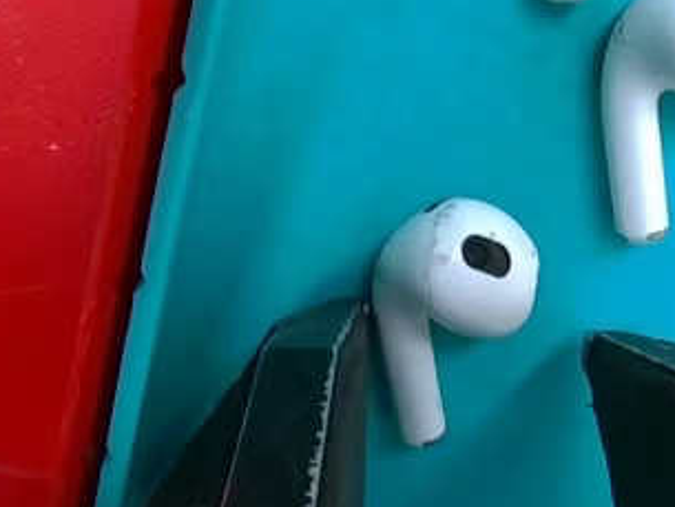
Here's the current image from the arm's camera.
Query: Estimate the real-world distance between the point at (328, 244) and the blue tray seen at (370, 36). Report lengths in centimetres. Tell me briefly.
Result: Approximately 2 cm.
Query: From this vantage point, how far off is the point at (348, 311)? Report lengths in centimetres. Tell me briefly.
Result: Estimated at 9 cm.
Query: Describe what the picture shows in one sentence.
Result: Two dark gripper fingers reach into a blue tray holding white wireless earbuds, with a red surface along the left side.
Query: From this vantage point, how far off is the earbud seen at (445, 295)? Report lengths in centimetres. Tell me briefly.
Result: Approximately 9 cm.
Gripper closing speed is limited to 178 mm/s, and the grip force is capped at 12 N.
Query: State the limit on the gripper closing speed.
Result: 178 mm/s
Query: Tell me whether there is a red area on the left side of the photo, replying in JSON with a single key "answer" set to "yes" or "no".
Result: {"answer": "yes"}
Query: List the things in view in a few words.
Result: white earbuds, blue tray, red surface, black gripper fingers
